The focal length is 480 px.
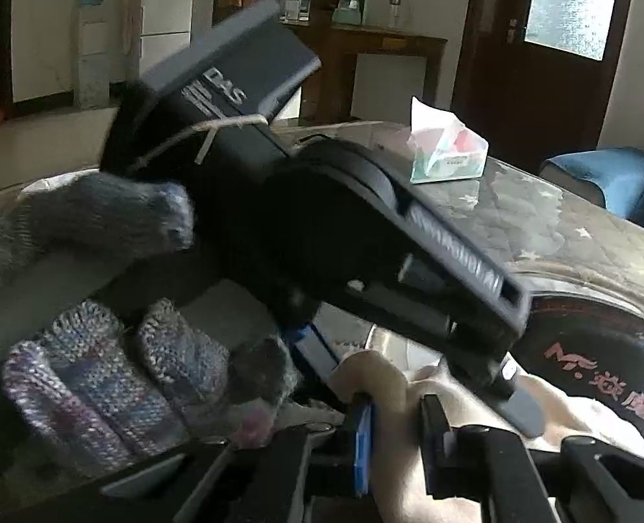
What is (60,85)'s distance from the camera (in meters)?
3.879

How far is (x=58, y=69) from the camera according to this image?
12.474 ft

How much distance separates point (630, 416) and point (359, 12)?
2.959 m

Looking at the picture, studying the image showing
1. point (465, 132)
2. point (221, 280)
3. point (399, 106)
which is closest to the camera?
point (221, 280)

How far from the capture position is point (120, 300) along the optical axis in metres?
0.129

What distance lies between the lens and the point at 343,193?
13.0 cm

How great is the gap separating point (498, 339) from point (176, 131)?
0.119m

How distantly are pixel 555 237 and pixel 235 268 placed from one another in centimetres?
42.5

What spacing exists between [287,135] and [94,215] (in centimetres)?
60.1

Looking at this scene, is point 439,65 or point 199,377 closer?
point 199,377

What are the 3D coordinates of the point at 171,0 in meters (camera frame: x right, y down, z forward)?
(-1.321, -2.172, 3.479)

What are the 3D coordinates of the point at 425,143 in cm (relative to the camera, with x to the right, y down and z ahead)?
(11.8, -13.8, 54.1)

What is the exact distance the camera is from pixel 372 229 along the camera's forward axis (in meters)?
0.132

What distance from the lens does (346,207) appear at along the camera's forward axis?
0.132 metres

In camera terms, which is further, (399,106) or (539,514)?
(399,106)

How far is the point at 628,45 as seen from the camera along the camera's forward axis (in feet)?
5.137

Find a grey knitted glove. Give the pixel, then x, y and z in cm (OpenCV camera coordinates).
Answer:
(100, 369), at (-6.1, 2.8, 11.9)

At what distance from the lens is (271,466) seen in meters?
0.080
